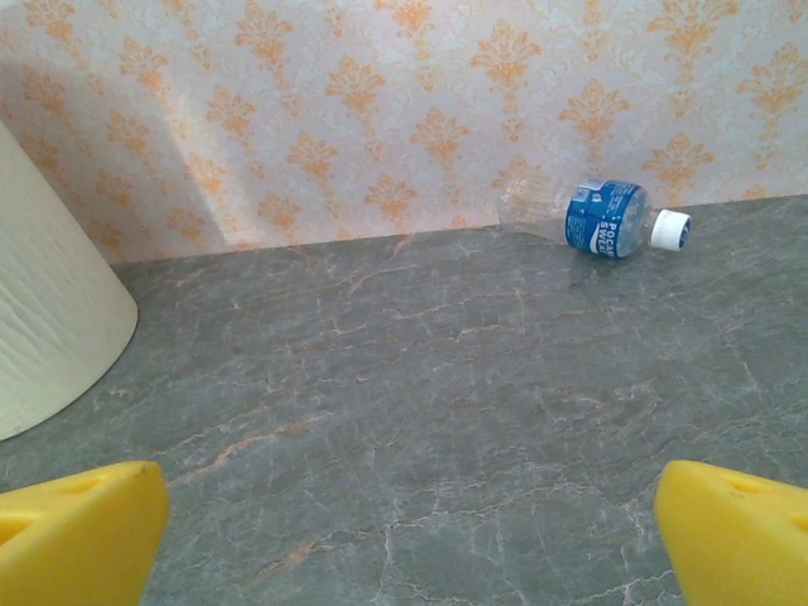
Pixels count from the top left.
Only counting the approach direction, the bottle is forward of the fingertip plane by 32cm.
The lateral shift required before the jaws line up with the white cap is 21cm right.
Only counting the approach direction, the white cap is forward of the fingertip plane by 30cm.
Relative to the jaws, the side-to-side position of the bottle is 16cm right.
